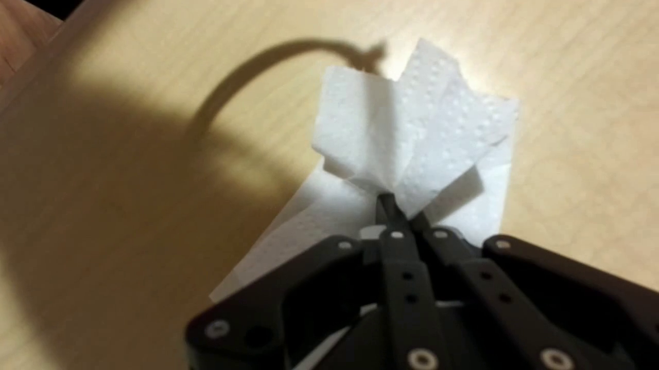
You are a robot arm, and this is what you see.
Can you tell how far pixel (579, 236) is from the camera?
A. 6.3 inches
B. 1.8 inches
C. 3.3 inches
Answer:
A. 6.3 inches
Give me the direct distance from pixel (1, 62) to pixel (594, 39).
A. 42.7 inches
B. 25.3 inches
C. 121.5 inches
D. 72.0 inches
Answer:
D. 72.0 inches
In this image, which is closer: pixel (334, 199) or pixel (333, 241)?
A. pixel (334, 199)
B. pixel (333, 241)
Answer:
B. pixel (333, 241)
Which of the two, pixel (1, 62) or pixel (606, 230), is further from the camera?
A. pixel (1, 62)
B. pixel (606, 230)
Answer:
A. pixel (1, 62)
What's the camera's distance to pixel (594, 39)?
A. 6.4 inches
B. 11.0 inches
C. 3.8 inches
Answer:
A. 6.4 inches
Estimate the distance that separates pixel (146, 185) and pixel (333, 241).
A. 10.7 inches
B. 5.5 inches
Answer:
B. 5.5 inches
How far off is pixel (334, 199) from pixel (606, 230)?
A. 7.8 inches
B. 2.7 inches
C. 1.6 inches
D. 4.6 inches
Answer:
D. 4.6 inches
What's the depth of pixel (146, 185) in this frame?
A. 12.8 inches
B. 8.4 inches
C. 3.6 inches
D. 5.5 inches
Answer:
B. 8.4 inches
